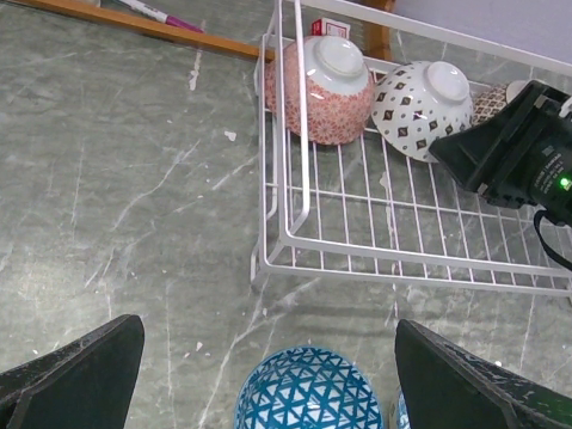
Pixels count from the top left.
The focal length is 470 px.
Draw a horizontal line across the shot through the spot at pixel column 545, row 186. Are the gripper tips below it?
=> yes
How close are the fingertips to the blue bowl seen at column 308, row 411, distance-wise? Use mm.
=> 241
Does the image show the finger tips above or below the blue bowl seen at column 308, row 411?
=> above
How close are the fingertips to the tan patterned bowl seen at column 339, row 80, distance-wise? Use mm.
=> 336
